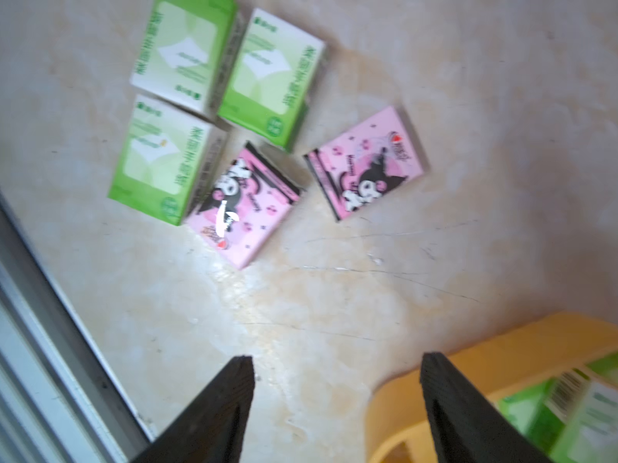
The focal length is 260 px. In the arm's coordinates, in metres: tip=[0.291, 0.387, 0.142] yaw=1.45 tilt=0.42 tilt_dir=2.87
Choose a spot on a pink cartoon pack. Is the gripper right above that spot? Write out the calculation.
Pink cartoon pack: pixel (359, 166)
Going straight down, the gripper lands at: (324, 284)
Offset right in the picture: about 0.024 m
Offset up in the picture: about 0.090 m
Picture right, in the arm's axes = (cos(yaw), sin(yaw)) = (cos(1.45), sin(1.45)) = (0.121, 0.993)
Picture up, in the arm's axes = (-sin(yaw), cos(yaw)) = (-0.993, 0.121)
Move = offset right * picture right + offset up * picture up = 0.024 * (0.121, 0.993) + 0.090 * (-0.993, 0.121) = (-0.086, 0.035) m
Goal = tip + move = (0.291, 0.387) + (-0.086, 0.035) = (0.205, 0.422) m
Length of the move = sqrt((-0.086)^2 + 0.035^2) = 0.093 m
Lined up (within 0.02 m)? 0.093 >= 0.02, so no
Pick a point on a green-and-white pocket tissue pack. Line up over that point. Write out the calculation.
Green-and-white pocket tissue pack: pixel (194, 29)
Going straight down, the gripper lands at: (324, 284)
Offset right in the picture: about -0.089 m
Offset up in the picture: about 0.171 m
Picture right, in the arm's axes = (cos(yaw), sin(yaw)) = (cos(1.45), sin(1.45)) = (0.121, 0.993)
Picture up, in the arm's axes = (-sin(yaw), cos(yaw)) = (-0.993, 0.121)
Move = offset right * picture right + offset up * picture up = -0.089 * (0.121, 0.993) + 0.171 * (-0.993, 0.121) = (-0.181, -0.068) m
Goal = tip + move = (0.291, 0.387) + (-0.181, -0.068) = (0.110, 0.319) m
Length of the move = sqrt((-0.181)^2 + (-0.068)^2) = 0.193 m
Lined up before the move (within 0.02 m)? 0.193 >= 0.02, so no
